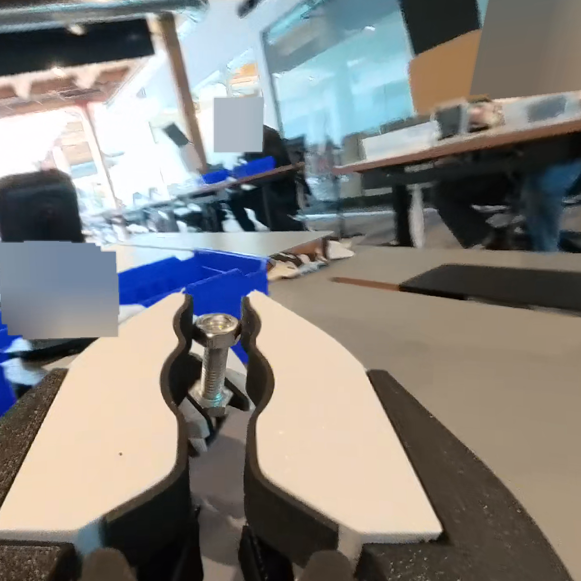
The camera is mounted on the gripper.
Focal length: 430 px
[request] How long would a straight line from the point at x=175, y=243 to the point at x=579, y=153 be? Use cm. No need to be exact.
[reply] ~137cm.
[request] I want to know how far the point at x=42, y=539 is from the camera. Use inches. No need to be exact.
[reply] ~2in.
